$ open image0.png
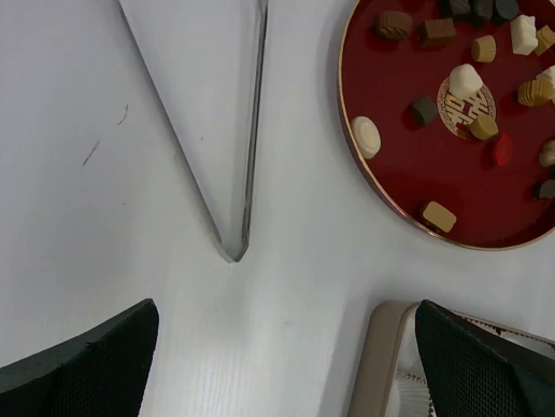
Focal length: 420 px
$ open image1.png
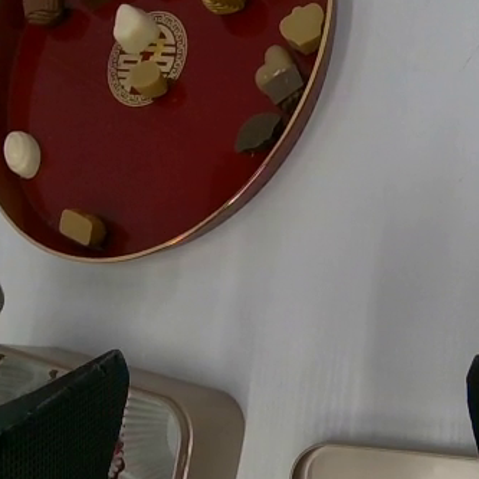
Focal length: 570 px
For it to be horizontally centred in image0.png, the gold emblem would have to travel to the left.
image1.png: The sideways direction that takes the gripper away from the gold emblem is right.
